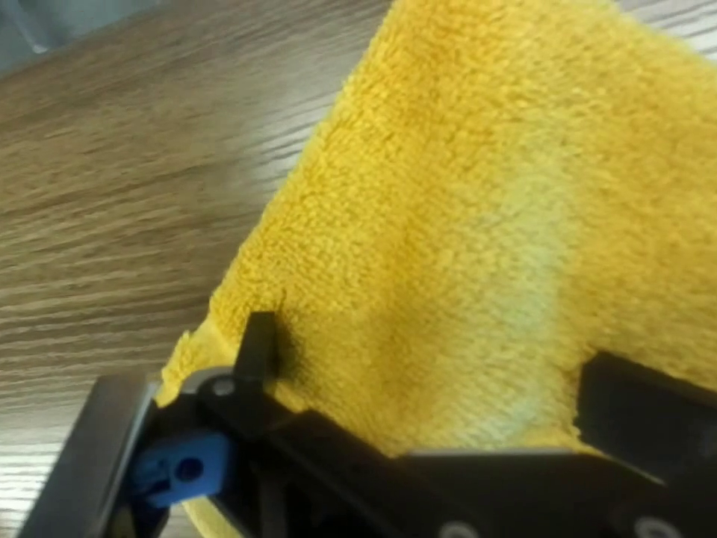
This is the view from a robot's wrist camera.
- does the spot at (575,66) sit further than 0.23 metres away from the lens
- No.
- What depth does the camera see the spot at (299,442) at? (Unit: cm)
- 8.9 centimetres.
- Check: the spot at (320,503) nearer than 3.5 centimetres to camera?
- No.
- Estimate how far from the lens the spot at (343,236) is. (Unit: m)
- 0.155 metres.
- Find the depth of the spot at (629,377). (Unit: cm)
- 12.5 centimetres.
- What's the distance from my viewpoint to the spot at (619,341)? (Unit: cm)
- 14.0 centimetres.
